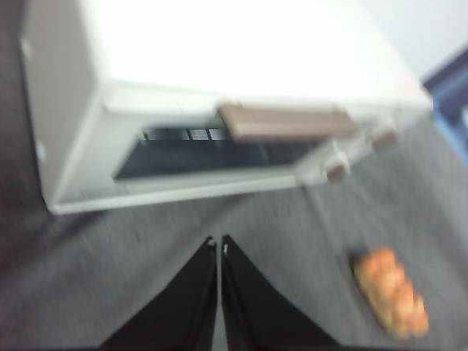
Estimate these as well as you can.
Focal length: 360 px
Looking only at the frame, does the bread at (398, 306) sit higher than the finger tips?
no
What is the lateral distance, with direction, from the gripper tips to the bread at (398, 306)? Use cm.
21.5 to the right
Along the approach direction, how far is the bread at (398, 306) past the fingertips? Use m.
0.244
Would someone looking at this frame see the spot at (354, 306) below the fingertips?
yes
